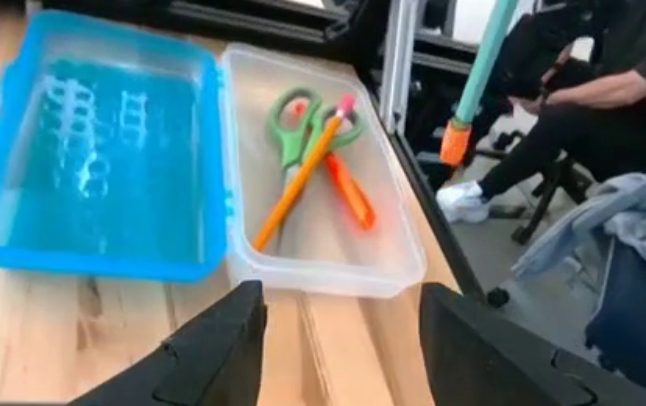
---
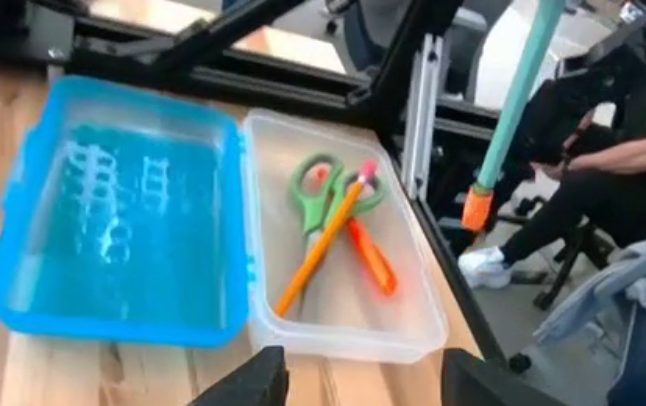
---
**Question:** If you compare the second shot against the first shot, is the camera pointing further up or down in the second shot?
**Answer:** up

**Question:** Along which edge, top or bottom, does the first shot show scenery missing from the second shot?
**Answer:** bottom

